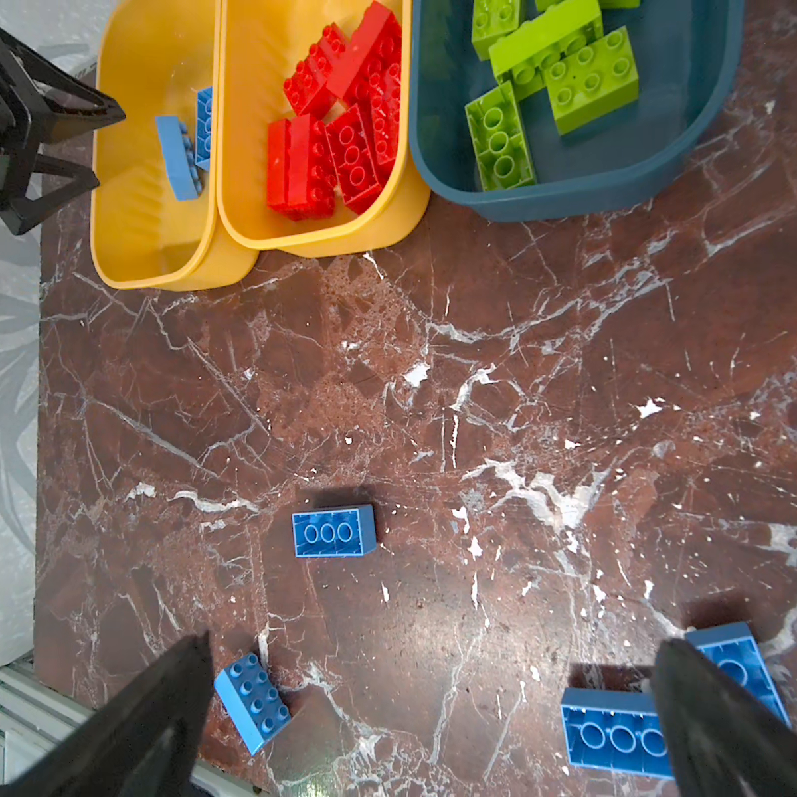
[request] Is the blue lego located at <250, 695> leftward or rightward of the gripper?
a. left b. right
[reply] a
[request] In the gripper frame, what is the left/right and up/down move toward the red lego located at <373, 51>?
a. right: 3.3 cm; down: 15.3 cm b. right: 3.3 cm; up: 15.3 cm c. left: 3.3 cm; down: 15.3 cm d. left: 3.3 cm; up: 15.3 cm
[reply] d
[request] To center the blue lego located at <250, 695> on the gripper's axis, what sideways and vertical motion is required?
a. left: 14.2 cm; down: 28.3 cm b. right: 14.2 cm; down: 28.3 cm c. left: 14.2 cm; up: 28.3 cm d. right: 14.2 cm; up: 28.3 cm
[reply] a
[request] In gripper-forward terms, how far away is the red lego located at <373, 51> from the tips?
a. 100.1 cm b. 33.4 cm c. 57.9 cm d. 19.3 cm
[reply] b
